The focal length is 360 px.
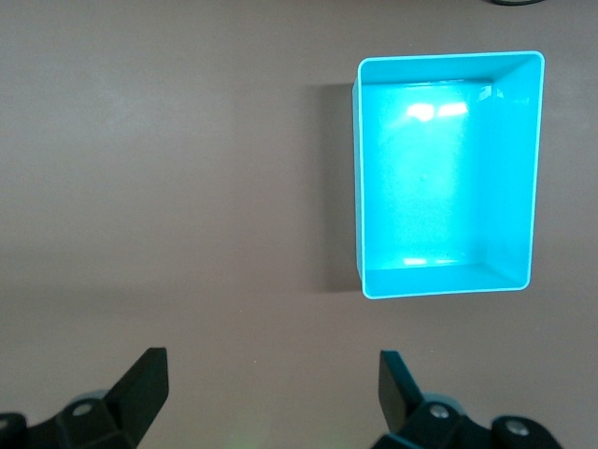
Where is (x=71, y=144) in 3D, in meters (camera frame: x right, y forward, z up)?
(-0.362, 0.565, 0.128)

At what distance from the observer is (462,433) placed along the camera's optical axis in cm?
9.8

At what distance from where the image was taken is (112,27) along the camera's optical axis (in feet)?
1.760

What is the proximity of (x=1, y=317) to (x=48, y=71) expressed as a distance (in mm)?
416

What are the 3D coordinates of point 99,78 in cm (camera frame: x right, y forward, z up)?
(-30.9, 54.9, 22.6)

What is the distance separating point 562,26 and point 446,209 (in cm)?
32.7

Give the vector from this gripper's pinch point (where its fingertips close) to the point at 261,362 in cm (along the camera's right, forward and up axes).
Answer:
(-6.0, 47.4, -18.2)

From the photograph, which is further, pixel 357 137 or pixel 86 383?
pixel 86 383

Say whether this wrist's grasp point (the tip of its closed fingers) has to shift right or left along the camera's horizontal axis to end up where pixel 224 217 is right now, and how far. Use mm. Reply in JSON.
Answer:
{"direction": "left", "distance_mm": 114}

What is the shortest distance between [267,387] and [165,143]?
1.490 ft

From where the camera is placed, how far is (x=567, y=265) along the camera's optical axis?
0.623m

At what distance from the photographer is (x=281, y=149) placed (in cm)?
57.5

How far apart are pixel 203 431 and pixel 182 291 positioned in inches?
10.72

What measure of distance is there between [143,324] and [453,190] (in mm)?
572

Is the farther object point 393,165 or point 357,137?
point 393,165

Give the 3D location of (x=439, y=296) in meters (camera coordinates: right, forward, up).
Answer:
(0.240, 0.626, -0.122)

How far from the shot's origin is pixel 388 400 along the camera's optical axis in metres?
0.132

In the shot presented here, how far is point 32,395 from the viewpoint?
0.637 m

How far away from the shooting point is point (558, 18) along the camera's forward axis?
55.2cm

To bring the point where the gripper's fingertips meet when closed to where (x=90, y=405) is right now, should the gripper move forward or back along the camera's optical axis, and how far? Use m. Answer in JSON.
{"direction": "back", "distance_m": 0.056}

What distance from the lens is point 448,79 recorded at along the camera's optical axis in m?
0.561

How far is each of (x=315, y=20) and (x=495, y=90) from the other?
301 millimetres

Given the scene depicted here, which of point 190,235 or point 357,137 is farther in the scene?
point 190,235

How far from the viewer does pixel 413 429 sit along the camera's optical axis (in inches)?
3.82

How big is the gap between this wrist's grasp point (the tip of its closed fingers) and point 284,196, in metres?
0.438
